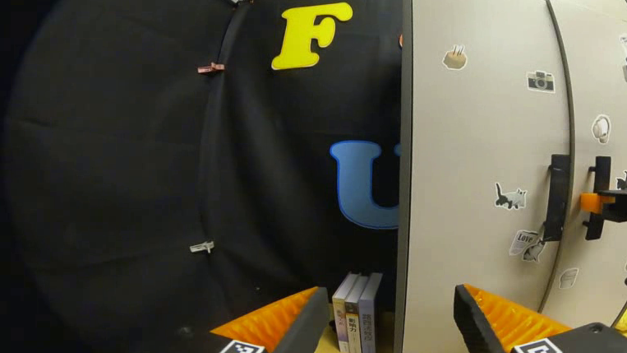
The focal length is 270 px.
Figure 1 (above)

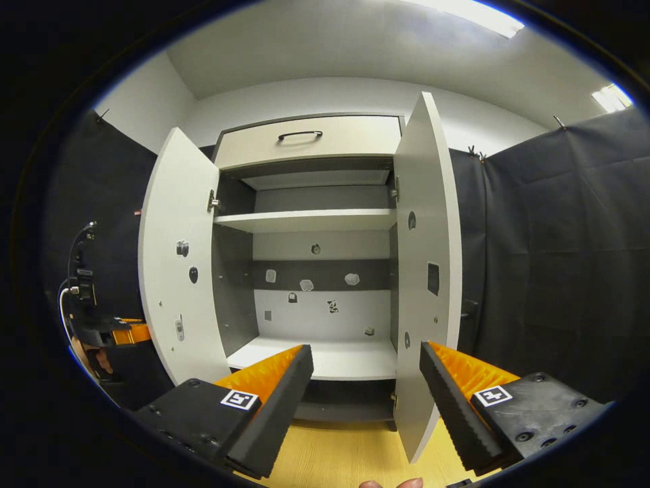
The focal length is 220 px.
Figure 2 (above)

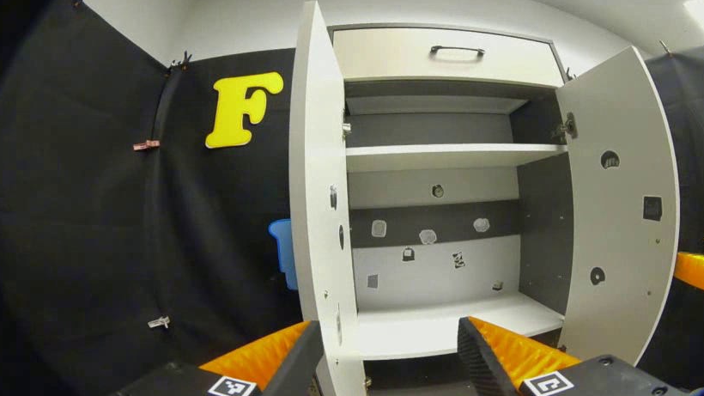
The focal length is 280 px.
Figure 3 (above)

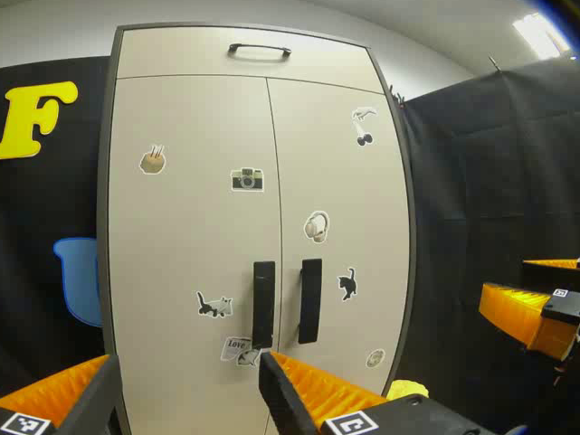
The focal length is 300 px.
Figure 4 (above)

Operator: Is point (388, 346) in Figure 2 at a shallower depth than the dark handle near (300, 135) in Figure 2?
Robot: nope
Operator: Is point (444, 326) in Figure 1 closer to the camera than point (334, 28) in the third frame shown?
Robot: yep
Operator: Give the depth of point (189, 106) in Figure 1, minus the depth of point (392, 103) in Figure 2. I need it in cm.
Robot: -38.7 centimetres
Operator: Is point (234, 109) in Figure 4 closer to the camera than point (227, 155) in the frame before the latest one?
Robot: yep
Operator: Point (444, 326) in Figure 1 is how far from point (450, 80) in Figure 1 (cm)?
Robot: 49.3 centimetres
